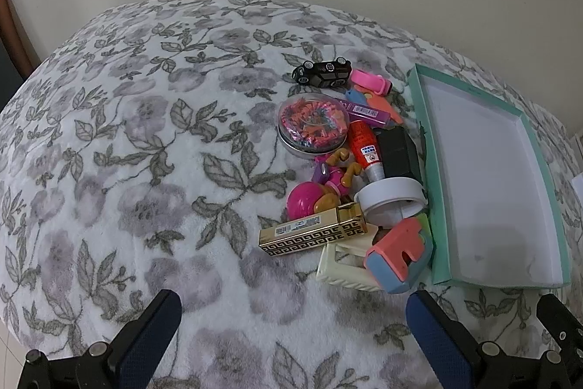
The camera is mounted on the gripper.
the pink-and-blue block near <397, 258> is the destination; in depth from the camera, the black toy car near <323, 72> goes closer
For the pink-and-blue block near <397, 258> versus the round tin near <313, 125> in the camera frame, the vertical direction is down.
The depth of the gold patterned box near <313, 235> relative to the black toy car near <323, 72>, from the camera's perspective: closer.
The vertical direction in the picture that takes the pink-and-blue block near <397, 258> to the black toy car near <323, 72> is up.
